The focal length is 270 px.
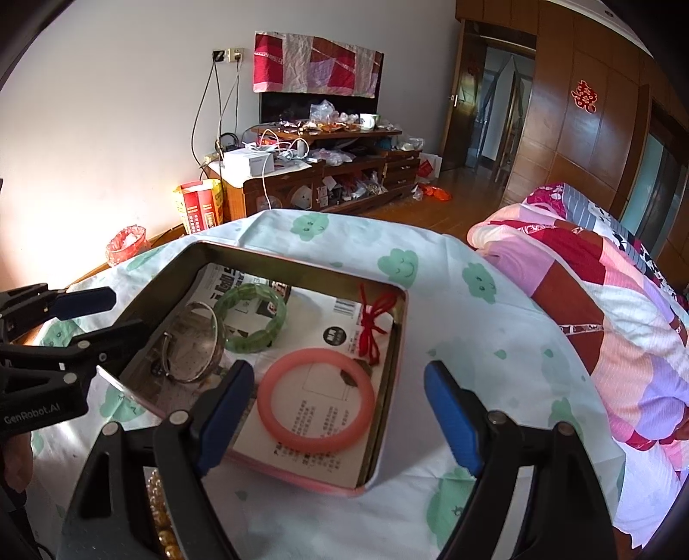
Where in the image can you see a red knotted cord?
[372, 328]

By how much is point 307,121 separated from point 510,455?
1.533m

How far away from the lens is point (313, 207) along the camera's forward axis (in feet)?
4.445

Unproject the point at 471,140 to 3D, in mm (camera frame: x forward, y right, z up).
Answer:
(2956, 1947, 2201)

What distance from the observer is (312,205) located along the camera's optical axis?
53.03 inches

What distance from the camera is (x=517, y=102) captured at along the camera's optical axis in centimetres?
235.8

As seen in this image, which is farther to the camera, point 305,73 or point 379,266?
point 305,73

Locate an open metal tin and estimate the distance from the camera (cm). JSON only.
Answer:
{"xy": [301, 265], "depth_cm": 20.7}

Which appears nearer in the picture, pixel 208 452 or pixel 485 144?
pixel 208 452

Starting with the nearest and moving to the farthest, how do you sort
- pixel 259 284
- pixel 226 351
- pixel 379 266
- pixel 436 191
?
pixel 226 351
pixel 259 284
pixel 379 266
pixel 436 191

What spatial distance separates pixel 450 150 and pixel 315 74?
7.315 feet

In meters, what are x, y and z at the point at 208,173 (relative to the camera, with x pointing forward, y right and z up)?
(1.173, -0.672, 0.634)

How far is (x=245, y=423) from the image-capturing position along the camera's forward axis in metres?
0.151

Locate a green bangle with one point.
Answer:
(252, 343)

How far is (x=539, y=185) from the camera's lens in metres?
1.944

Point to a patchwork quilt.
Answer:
[603,323]

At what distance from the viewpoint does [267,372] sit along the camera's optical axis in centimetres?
17.7

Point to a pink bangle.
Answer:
[316, 444]

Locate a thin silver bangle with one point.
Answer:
[217, 332]

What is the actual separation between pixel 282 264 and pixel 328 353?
8.1cm

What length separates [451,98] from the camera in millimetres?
2110

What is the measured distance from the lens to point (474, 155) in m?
3.300

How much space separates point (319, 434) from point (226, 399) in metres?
0.094
